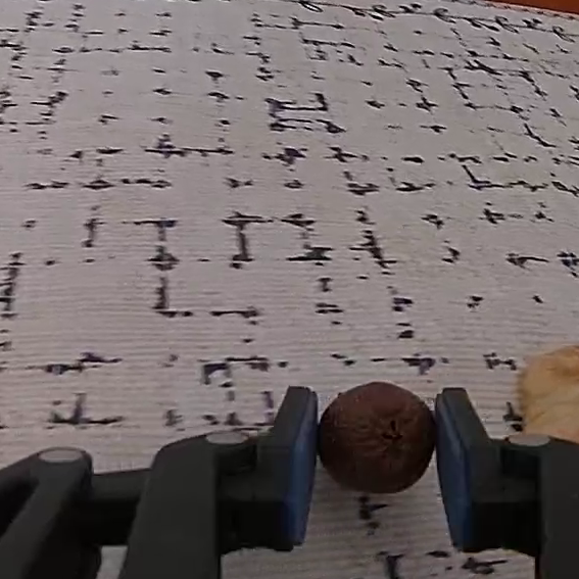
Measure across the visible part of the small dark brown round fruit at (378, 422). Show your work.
Real span ≈ 2.1 cm
Edges: (371, 492), (382, 383)
Span in pixels = √((382 − 371)² + (492 − 383)²) = 110 px
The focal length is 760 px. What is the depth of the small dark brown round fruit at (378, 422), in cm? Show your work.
Distance from the camera = focal length × real span ÷ span in pixels = 760 × 2.1 ÷ 110 = 14.5 cm
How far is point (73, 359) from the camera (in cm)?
18.0
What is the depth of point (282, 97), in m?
0.310
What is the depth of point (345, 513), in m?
0.167
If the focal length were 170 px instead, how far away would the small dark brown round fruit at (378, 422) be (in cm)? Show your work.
Distance from the camera = focal length × real span ÷ span in pixels = 170 × 2.1 ÷ 110 = 3.2 cm
